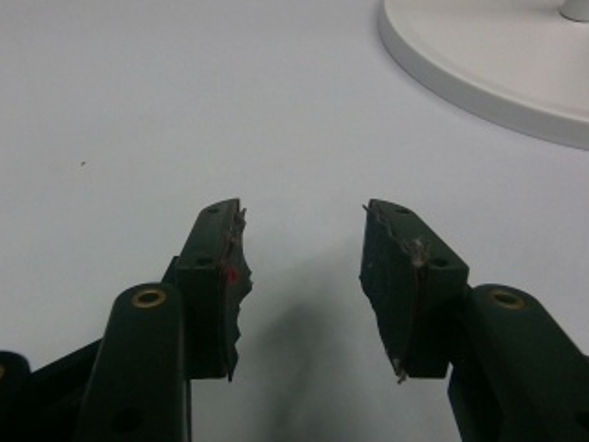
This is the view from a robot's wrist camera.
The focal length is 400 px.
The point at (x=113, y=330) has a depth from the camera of 61 mm.
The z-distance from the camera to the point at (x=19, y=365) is 56 mm.
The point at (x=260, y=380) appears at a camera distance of 113 mm.
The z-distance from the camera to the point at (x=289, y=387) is 112 mm.
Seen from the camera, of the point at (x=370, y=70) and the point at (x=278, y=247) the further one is the point at (x=370, y=70).
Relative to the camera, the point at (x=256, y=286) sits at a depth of 131 mm.
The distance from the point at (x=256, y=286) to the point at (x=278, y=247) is 17 mm.
